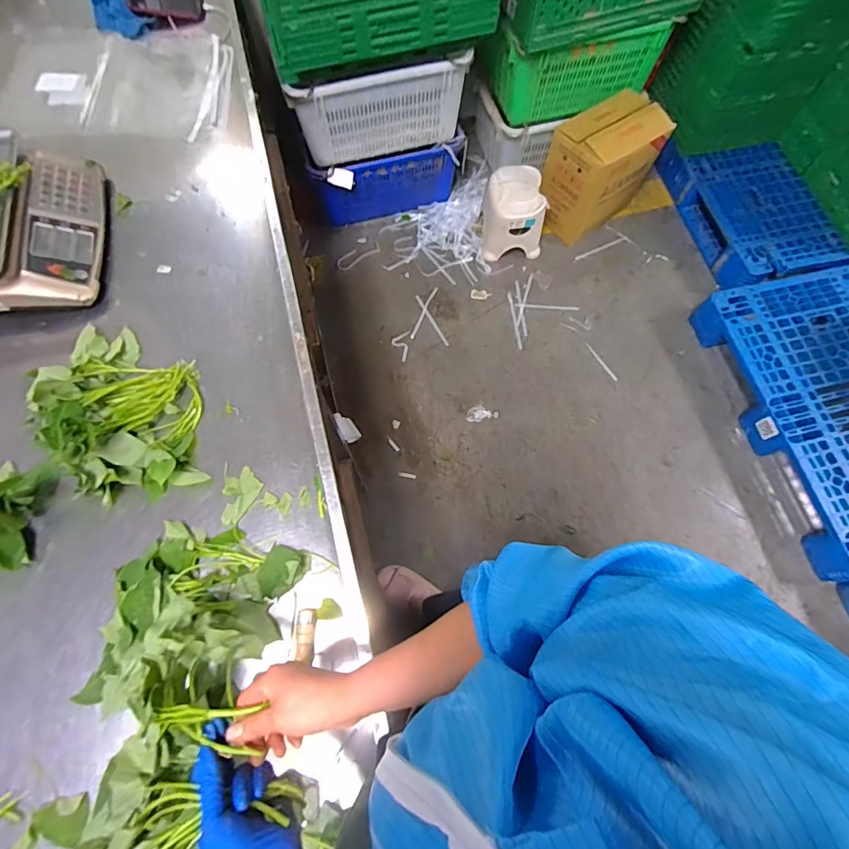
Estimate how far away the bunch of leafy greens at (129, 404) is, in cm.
72.7
